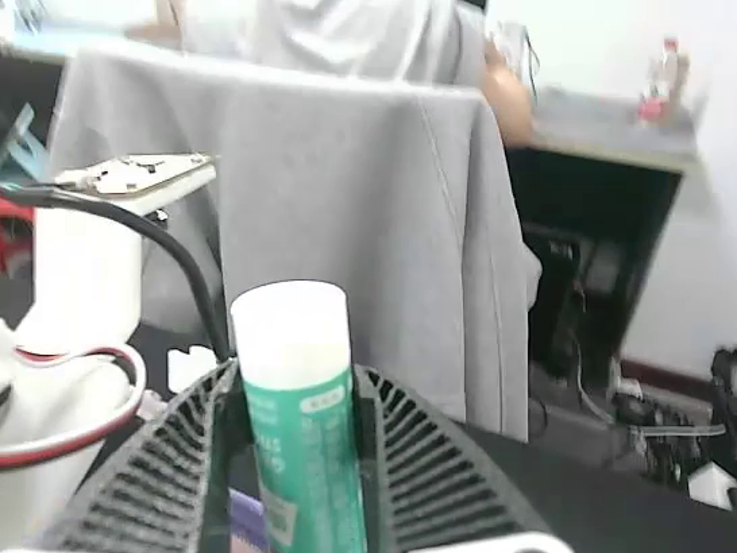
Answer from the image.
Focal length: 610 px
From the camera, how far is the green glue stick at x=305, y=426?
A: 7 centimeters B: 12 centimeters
B
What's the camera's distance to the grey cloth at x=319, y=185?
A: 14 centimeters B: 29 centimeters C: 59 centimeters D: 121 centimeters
C
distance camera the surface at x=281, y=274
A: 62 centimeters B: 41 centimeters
A
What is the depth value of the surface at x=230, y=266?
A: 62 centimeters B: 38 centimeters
A
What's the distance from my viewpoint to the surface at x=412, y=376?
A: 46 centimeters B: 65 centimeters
B
